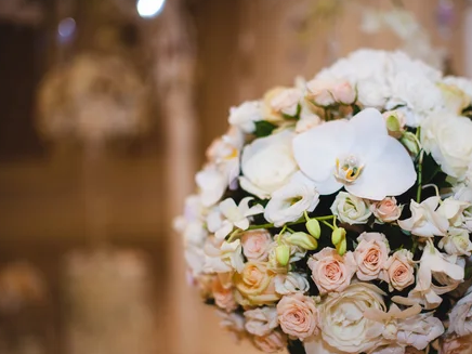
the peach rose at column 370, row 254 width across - 4.0 cm
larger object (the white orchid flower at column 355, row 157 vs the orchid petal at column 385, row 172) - the white orchid flower
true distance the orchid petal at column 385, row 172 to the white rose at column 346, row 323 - 13.5 cm
